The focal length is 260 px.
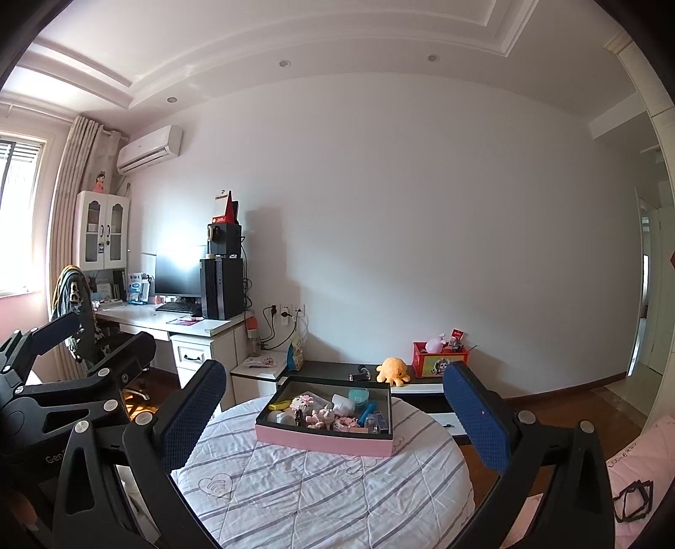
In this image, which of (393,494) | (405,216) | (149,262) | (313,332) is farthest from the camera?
(149,262)

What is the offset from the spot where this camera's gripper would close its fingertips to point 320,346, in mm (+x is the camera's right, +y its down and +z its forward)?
(-84, 345, 1600)

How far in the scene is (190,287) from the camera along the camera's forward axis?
1.672m

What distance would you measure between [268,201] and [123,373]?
1773mm

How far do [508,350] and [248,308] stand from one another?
1.913 meters

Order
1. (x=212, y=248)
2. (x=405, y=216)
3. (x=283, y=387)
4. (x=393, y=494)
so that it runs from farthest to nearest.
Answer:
(x=405, y=216) → (x=212, y=248) → (x=283, y=387) → (x=393, y=494)

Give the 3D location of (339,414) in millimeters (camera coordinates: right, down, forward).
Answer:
(15, 288, 551)

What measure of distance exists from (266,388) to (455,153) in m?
1.972

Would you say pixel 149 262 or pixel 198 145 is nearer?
pixel 198 145

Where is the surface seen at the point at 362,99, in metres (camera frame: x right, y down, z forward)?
(0.219, -1.413, 1.554)

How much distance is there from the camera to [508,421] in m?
0.069

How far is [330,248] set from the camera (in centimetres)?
167.2

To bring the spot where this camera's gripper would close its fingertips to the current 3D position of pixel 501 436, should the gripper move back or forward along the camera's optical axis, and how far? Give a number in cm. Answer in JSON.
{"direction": "back", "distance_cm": 6.3}

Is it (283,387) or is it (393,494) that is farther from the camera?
(283,387)

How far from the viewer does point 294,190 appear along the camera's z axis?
1677 mm

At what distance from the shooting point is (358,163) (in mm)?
1607

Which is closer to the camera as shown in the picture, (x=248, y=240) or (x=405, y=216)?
(x=405, y=216)

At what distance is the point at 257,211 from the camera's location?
1722 millimetres

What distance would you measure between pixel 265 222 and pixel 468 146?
5.146 ft

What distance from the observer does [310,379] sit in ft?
2.273

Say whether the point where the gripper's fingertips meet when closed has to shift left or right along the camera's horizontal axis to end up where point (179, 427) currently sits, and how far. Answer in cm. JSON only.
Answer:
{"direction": "left", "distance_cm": 5.6}

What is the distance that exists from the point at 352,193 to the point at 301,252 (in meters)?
0.513

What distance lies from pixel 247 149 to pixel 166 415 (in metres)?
2.055

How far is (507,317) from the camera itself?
153.8cm

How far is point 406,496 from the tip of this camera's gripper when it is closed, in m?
0.379

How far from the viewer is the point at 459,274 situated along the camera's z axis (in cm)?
157.1

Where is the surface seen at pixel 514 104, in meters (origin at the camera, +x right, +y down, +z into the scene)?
(1.538, -1.559, 1.355)
